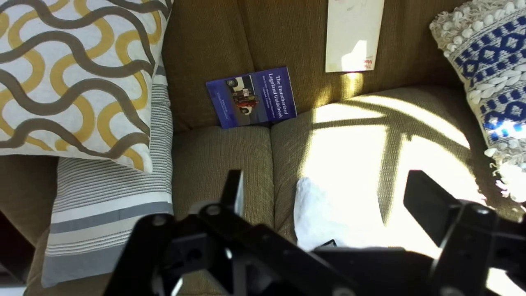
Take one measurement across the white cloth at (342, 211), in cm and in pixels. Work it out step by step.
True span ~ 17.9 cm
Edge pixels: (293, 214), (379, 210)
Span in the image = sqrt((379 - 293)**2 + (214 - 210)**2) = 86 px
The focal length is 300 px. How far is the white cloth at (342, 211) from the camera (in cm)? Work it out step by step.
Depth = focal length * true span / span in the image = 300 * 17.9 / 86 = 62.4 cm
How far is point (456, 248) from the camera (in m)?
0.09
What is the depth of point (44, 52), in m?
0.54
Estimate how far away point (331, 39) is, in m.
0.73
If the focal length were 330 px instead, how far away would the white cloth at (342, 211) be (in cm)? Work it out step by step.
Depth = focal length * true span / span in the image = 330 * 17.9 / 86 = 68.7 cm
